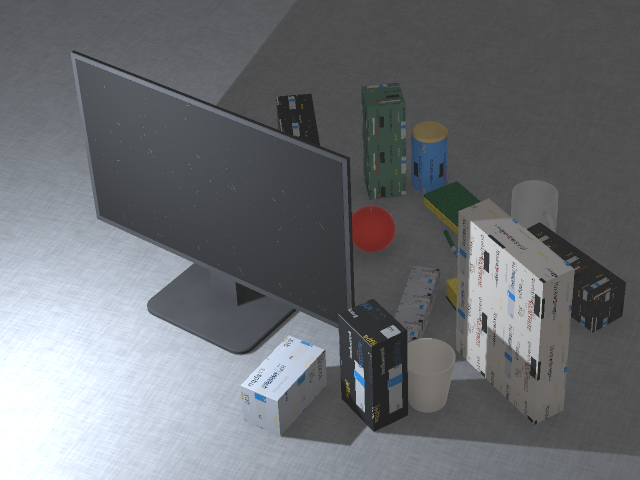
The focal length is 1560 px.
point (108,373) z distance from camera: 8.3 ft.
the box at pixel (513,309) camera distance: 7.6 ft.
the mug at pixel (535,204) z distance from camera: 9.1 ft.
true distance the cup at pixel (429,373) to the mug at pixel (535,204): 1.6 ft.
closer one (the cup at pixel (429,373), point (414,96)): The cup at pixel (429,373).
